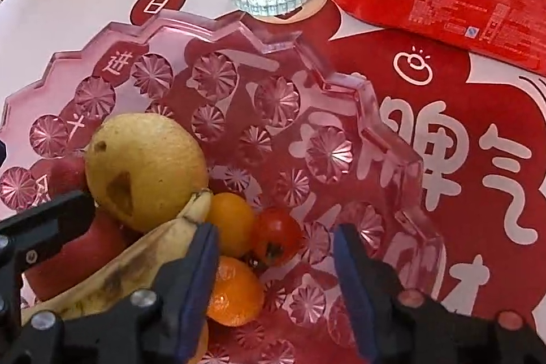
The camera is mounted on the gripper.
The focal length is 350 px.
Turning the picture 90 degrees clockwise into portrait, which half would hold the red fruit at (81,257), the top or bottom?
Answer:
top
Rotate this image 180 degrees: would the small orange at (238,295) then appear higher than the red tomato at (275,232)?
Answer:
yes
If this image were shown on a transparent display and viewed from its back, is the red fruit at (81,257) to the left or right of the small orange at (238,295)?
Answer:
right
